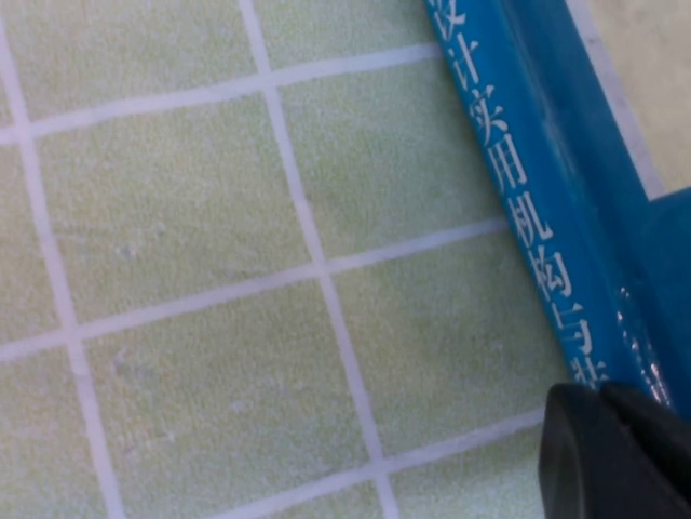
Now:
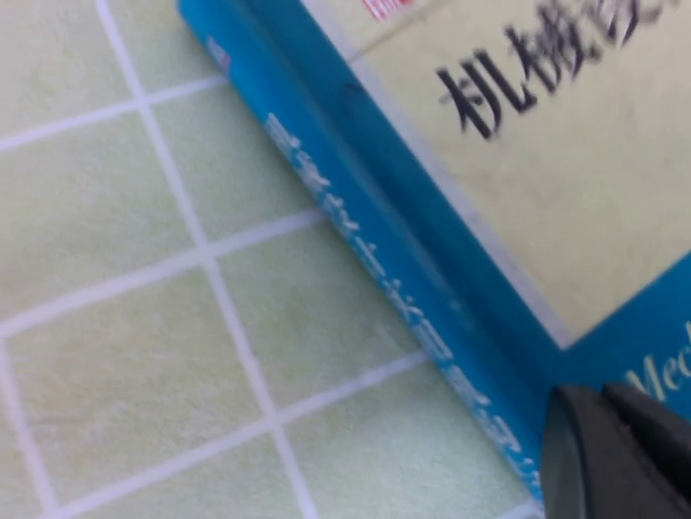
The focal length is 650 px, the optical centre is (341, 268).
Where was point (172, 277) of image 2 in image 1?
[229, 101]
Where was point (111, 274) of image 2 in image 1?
[164, 87]
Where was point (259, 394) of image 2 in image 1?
[310, 239]
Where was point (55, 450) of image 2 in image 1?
[87, 264]
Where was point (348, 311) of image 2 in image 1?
[415, 167]
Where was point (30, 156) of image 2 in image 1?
out of view
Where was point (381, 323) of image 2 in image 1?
[449, 185]
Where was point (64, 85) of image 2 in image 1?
out of view
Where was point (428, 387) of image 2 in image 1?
[491, 259]
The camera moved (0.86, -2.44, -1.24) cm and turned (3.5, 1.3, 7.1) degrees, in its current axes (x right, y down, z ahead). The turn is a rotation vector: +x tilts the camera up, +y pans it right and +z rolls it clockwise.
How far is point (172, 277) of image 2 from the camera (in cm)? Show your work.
In image 1: (229, 101)
Lens distortion: small
With the camera's turn undone = (229, 101) rotated by (-3.5, -1.3, -7.1) degrees = (198, 158)
Parallax in y = 158 - 277 = -119 px
Pixels from centre = 158 - 268 = -110 px
Depth = (focal length * move down - pixels from centre * move ahead) / parallax = (650 * (-2.44) - (-110) * (-1.24)) / (-119) = (-1586 - 136.4) / (-119) = -1722.4 / (-119) = 14.5 cm
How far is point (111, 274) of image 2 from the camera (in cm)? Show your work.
In image 1: (164, 87)
Lens distortion: small
With the camera's turn undone = (164, 87) rotated by (-3.5, -1.3, -7.1) degrees = (132, 152)
Parallax in y = 152 - 274 = -122 px
Pixels from centre = 152 - 268 = -116 px
Depth = (focal length * move down - pixels from centre * move ahead) / parallax = (650 * (-2.44) - (-116) * (-1.24)) / (-122) = (-1586 - 143.84) / (-122) = -1729.84 / (-122) = 14.2 cm
